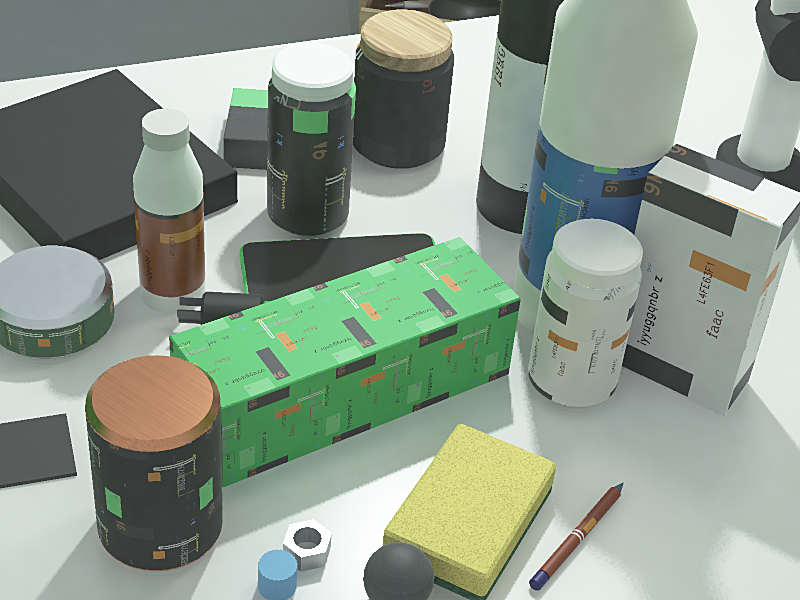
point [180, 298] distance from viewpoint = 101.1 centimeters
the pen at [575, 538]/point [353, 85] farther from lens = point [353, 85]
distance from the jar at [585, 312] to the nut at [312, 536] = 21.9 centimeters
